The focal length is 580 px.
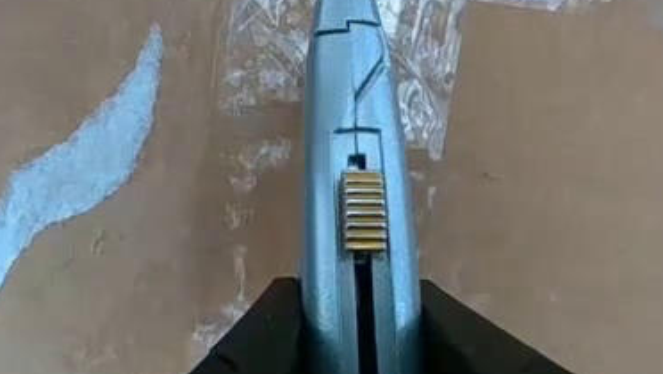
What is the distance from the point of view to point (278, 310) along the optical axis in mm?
88

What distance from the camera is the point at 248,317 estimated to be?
8.5 cm

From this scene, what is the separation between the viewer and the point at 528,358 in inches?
2.90

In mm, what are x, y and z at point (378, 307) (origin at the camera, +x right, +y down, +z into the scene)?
(6, 17, 79)

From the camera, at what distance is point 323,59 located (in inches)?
3.67

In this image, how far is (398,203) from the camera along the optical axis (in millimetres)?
85

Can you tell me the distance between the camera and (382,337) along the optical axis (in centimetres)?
7.8

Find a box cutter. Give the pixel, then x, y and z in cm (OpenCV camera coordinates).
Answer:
[353, 155], at (0.3, -0.5, 8.7)

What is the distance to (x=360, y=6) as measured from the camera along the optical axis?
96 mm

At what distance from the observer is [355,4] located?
96 mm

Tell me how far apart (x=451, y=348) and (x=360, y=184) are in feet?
0.08

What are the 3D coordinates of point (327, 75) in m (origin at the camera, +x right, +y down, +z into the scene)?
(-0.001, -0.017, 0.092)
